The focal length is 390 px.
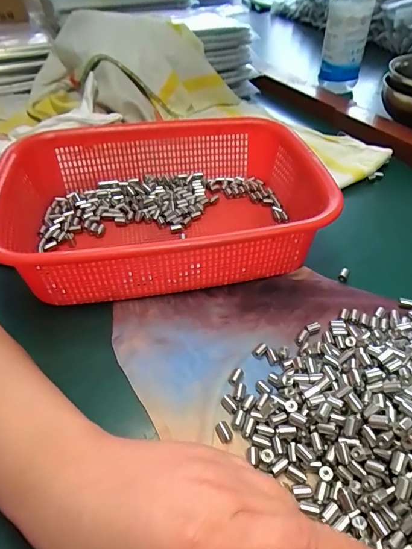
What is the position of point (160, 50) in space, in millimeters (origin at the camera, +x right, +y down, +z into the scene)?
(-65, -321, 564)

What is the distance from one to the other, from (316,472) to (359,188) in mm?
358

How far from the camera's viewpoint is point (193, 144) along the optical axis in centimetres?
44.0

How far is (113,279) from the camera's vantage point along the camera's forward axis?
0.304 metres

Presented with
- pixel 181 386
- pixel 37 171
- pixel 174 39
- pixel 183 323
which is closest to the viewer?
pixel 181 386

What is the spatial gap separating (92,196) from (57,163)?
4.7 centimetres

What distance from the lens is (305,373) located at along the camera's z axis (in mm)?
266

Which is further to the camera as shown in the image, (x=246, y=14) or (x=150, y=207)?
(x=246, y=14)

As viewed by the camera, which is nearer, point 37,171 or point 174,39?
point 37,171

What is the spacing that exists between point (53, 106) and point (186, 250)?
1.519 ft

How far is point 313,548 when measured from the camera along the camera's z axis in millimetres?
142

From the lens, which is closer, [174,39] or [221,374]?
[221,374]

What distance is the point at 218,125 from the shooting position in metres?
0.433

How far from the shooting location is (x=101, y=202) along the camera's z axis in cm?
41.7

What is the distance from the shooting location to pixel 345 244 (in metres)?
0.515

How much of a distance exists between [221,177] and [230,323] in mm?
217

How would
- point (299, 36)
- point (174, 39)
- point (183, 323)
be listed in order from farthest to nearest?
point (299, 36)
point (174, 39)
point (183, 323)

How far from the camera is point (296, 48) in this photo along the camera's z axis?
42.25 inches

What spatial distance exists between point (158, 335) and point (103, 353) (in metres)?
0.043

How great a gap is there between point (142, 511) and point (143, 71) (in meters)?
0.562

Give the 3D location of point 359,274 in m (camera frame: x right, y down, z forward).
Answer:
(0.212, 0.001, 0.523)

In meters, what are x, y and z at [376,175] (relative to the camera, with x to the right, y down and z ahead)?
(0.211, -0.123, 0.474)

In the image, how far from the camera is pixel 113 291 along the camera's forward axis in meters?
0.317
